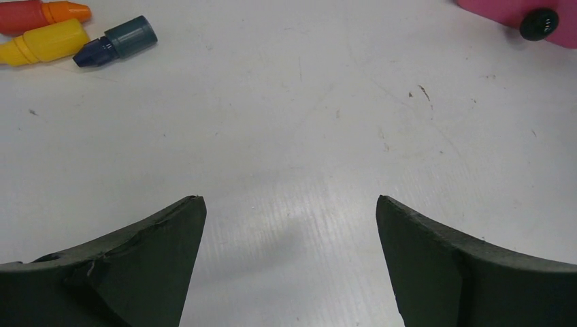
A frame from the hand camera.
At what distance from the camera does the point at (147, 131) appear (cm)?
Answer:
22.1
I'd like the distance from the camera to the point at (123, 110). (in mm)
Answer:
221
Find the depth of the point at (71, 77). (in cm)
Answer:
21.8
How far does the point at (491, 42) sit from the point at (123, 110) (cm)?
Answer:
36.8
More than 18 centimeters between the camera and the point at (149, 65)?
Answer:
Yes
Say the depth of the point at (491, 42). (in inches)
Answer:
12.5
